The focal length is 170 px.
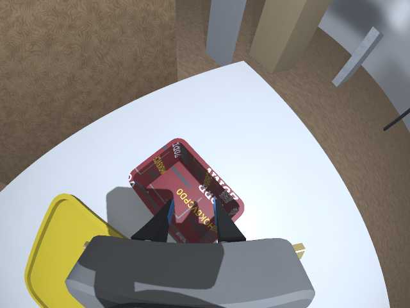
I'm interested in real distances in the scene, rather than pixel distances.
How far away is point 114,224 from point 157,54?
0.579 meters

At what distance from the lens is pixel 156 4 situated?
363 millimetres

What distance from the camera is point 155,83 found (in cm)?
66.3

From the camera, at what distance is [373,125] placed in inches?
62.63

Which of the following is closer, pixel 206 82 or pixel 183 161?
pixel 183 161

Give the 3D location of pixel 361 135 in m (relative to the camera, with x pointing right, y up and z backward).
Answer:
(1.887, 0.220, -1.470)

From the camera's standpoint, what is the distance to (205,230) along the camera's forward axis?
18.1 cm

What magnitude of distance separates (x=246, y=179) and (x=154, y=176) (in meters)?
0.112

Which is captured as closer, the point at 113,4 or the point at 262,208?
the point at 262,208

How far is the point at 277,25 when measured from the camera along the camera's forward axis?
1184 millimetres

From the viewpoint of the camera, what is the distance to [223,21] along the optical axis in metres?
1.154

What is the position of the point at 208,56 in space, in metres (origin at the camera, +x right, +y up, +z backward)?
(0.037, 1.032, -1.640)

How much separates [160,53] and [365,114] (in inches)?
105.11

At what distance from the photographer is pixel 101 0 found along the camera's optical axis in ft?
0.864

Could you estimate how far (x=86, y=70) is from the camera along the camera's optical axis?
41.6cm

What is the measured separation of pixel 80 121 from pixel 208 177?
663mm

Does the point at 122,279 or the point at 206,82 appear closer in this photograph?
the point at 122,279
